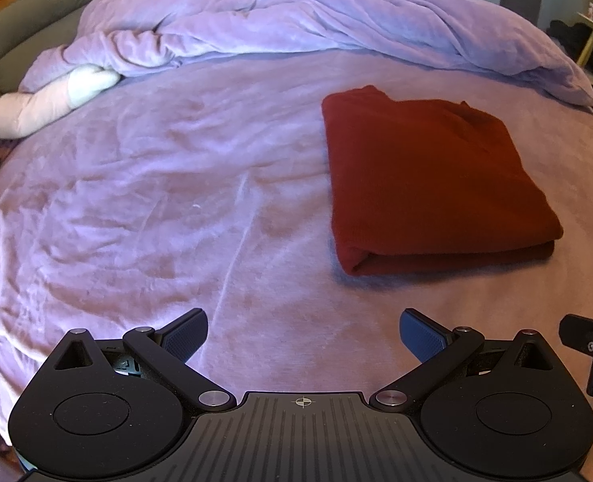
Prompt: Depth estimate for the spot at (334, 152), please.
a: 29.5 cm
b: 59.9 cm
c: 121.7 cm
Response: a

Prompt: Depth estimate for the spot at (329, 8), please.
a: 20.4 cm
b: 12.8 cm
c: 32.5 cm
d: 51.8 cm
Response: d

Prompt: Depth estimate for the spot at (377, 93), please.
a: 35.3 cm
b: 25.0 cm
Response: a

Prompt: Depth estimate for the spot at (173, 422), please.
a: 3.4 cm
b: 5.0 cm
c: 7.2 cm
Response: b

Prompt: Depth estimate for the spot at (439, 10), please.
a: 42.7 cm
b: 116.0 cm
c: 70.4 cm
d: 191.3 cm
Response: a

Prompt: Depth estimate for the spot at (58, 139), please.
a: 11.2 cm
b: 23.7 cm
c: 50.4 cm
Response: c

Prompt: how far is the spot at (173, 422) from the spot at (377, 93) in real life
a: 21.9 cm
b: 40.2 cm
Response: b

